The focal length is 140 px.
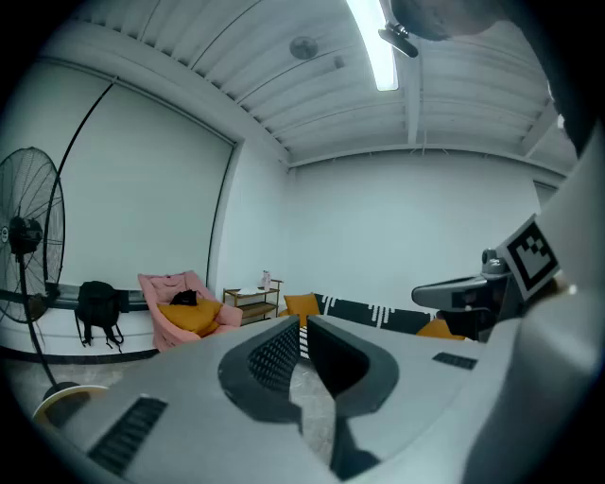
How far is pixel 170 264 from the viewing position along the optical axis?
1233 mm

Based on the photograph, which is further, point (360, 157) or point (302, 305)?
point (360, 157)

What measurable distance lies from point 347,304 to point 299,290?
79.4 cm

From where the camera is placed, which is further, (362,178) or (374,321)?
(362,178)

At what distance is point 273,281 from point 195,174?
5.896 ft

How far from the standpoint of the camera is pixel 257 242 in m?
2.038

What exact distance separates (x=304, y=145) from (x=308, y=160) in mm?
284

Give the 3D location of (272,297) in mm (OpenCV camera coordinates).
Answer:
(-478, 895, 2194)

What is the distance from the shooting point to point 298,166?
2.595m

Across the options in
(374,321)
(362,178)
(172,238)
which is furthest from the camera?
(362,178)

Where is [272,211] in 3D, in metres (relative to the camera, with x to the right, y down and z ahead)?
(-0.489, -0.507, 2.298)

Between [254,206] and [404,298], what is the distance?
92.89 inches

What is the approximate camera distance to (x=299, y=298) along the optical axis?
5.679 ft

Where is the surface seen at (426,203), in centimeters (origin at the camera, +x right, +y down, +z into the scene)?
(163.0, -50.3, 149.2)

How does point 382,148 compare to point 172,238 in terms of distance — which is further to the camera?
point 382,148

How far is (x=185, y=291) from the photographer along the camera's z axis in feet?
3.716

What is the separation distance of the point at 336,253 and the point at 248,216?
134.3 cm

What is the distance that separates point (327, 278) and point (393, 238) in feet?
3.489

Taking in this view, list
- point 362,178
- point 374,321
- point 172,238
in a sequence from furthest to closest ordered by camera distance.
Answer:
point 362,178 > point 374,321 > point 172,238

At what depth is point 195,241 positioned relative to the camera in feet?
4.859

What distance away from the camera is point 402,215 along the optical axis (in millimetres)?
1644

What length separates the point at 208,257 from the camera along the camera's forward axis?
1.630 metres

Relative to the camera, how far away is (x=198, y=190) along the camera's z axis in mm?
1463
